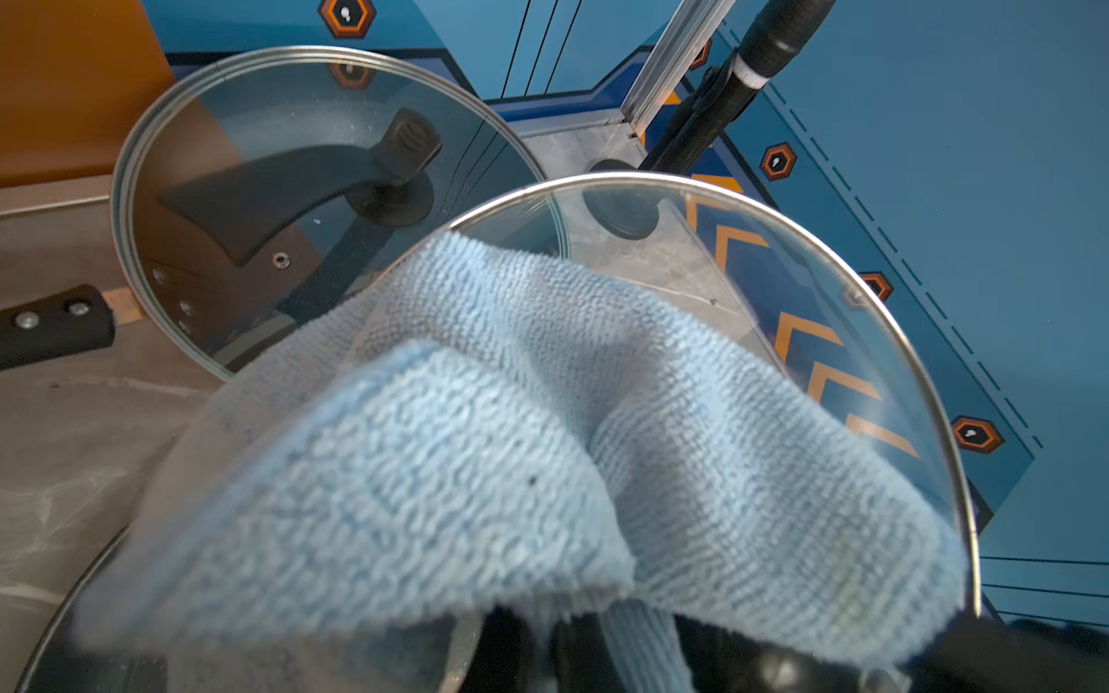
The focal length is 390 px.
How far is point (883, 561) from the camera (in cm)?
6.3
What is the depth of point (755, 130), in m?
0.545
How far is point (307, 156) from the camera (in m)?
0.205
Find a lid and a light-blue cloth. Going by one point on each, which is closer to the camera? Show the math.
Lid: at (302, 157), depth ≈ 20.3 cm
Light-blue cloth: at (506, 436), depth ≈ 6.3 cm
Compare the depths: 6.3 < 20.3
Closer: light-blue cloth
